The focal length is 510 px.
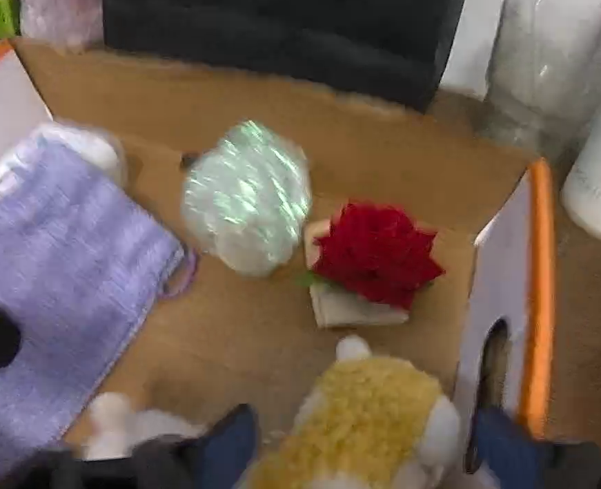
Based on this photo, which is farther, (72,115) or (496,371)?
(72,115)

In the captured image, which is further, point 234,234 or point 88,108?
point 88,108

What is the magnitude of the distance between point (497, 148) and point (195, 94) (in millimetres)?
161

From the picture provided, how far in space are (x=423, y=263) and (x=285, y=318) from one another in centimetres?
6.9

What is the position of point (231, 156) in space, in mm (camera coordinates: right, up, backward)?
(-33, 42, -243)

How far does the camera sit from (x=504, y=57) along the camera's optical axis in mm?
300

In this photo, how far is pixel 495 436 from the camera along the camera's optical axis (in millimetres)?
102

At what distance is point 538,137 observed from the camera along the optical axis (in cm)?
29.8

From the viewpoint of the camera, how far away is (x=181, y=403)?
208 millimetres

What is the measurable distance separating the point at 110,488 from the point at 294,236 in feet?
0.58

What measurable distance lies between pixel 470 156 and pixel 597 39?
0.597ft

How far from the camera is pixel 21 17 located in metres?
0.39

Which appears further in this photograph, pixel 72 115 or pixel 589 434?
pixel 72 115

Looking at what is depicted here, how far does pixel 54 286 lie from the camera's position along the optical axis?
0.22m

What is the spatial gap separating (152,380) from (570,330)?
21.3 centimetres

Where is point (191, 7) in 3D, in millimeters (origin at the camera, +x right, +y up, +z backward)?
(-79, 164, -325)

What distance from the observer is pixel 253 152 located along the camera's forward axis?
24.3 cm

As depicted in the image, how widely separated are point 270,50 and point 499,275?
210mm

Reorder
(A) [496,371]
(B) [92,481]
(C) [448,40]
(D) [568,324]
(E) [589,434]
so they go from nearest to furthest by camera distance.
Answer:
(B) [92,481] → (A) [496,371] → (E) [589,434] → (D) [568,324] → (C) [448,40]

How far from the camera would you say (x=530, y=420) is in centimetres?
13.8

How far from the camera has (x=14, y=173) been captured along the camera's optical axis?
23.6cm

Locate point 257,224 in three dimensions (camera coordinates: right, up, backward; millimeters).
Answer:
(-20, 9, -237)

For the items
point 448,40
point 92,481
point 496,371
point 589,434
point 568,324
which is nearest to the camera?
point 92,481
